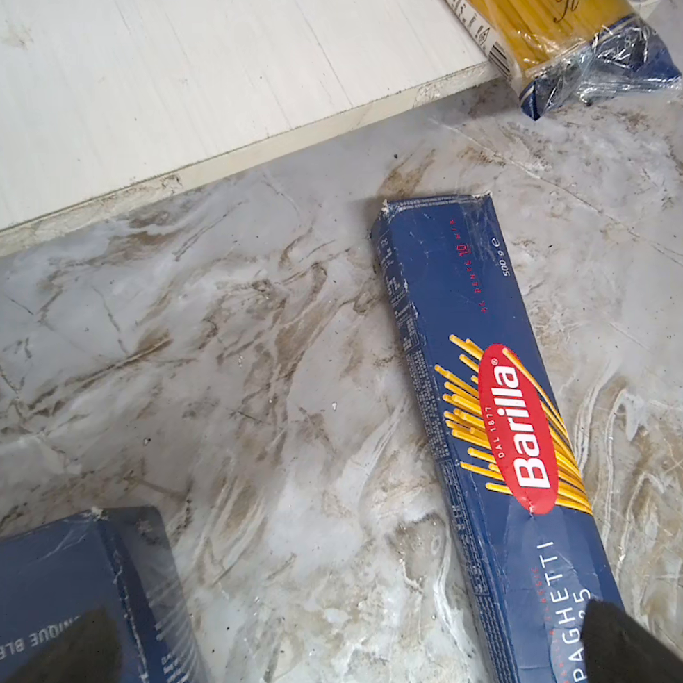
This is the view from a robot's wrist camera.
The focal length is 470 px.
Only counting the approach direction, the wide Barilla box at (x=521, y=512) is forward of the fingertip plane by 0.112m.
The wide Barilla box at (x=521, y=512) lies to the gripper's right.
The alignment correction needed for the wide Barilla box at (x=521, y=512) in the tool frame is 0.083m right and 0.077m down.
